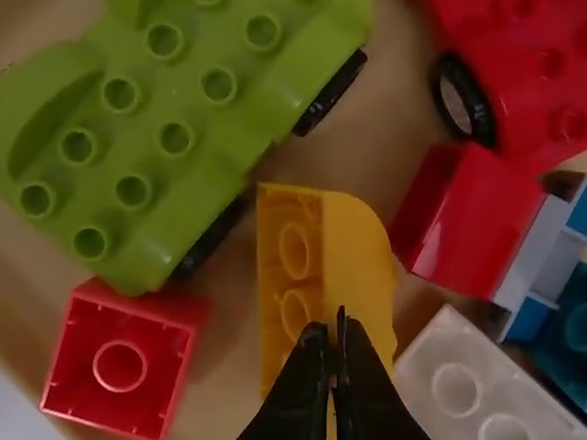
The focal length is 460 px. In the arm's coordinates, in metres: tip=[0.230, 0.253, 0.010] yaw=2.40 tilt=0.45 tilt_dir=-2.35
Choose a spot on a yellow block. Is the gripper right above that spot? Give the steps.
Yellow block: at (353, 254)
Spot straight below the gripper: (326, 321)
Offset right in the picture ≈ 0.006 m
Offset up in the picture ≈ 0.019 m
Picture right, in the arm's axes = (cos(yaw), sin(yaw)) = (cos(2.40), sin(2.40)) = (-0.737, 0.675)
Picture up, in the arm's axes = (-sin(yaw), cos(yaw)) = (-0.675, -0.737)
Move = offset right * picture right + offset up * picture up = 0.006 * (-0.737, 0.675) + 0.019 * (-0.675, -0.737) = (-0.017, -0.010) m
Target = tip + move = (0.230, 0.253) + (-0.017, -0.010) = (0.213, 0.243) m
Distance to move = sqrt((-0.017)^2 + (-0.010)^2) = 0.01972 m
Lined up (within 0.02 m)? 0.01972 < 0.02, so yes
